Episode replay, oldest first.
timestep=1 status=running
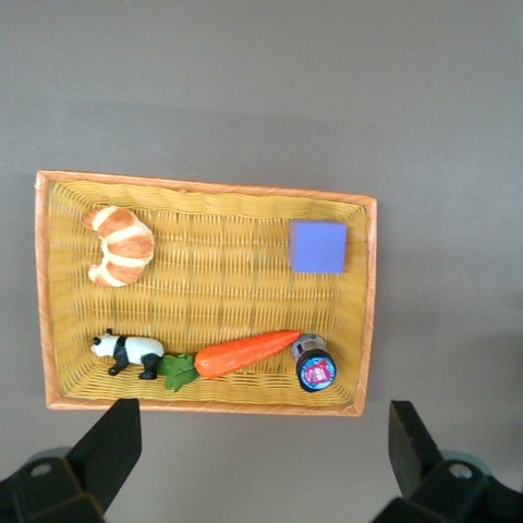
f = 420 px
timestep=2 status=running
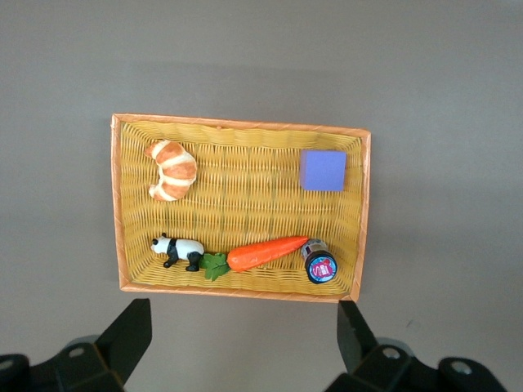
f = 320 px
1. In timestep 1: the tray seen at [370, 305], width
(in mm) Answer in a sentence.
The span of the tray seen at [370, 305] from edge to edge is 280 millimetres.
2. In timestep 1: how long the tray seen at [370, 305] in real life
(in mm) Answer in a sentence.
At its longest, the tray seen at [370, 305] measures roughly 402 millimetres.
